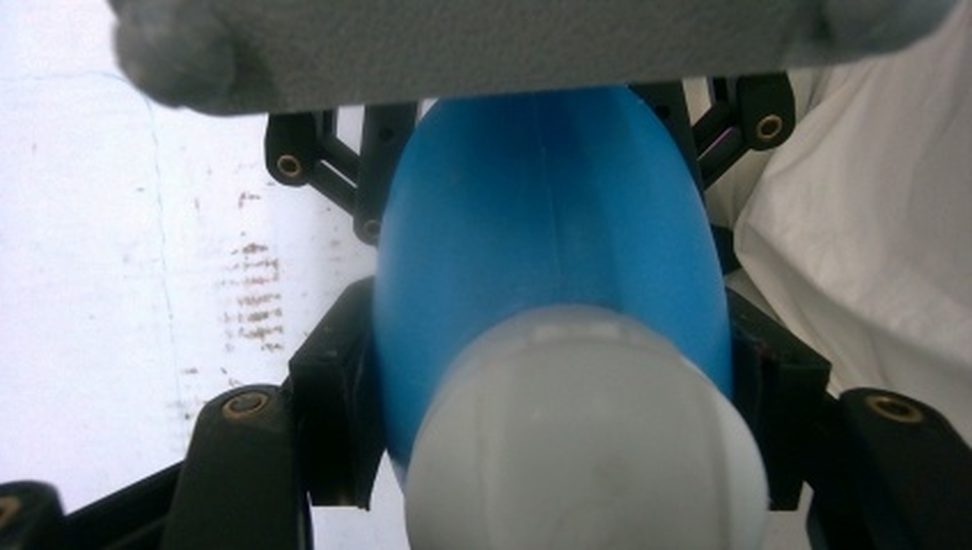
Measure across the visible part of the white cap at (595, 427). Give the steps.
True size ~ 3.7 cm
Edge pixels: (422, 427), (743, 427)
Size in the image = 743 - 422 = 321 px
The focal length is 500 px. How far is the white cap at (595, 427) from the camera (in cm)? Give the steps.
Distance from the camera = focal length * true size / size in the image = 500 * 3.7 / 321 = 5.8 cm
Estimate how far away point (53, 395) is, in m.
0.333
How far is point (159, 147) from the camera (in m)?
0.319
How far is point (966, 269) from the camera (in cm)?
29.9
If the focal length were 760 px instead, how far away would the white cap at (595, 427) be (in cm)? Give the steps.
Distance from the camera = focal length * true size / size in the image = 760 * 3.7 / 321 = 8.8 cm
